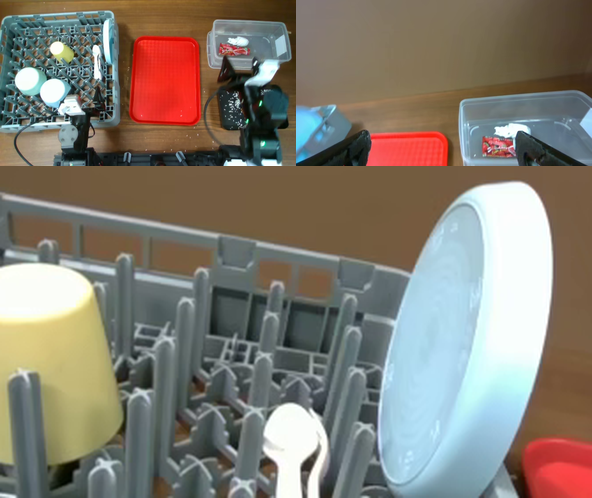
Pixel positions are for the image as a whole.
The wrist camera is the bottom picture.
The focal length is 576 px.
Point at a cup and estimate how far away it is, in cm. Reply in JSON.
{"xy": [41, 370], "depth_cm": 26.3}
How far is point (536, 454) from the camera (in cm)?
43.7
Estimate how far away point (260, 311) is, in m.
0.467
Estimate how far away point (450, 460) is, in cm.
24.2
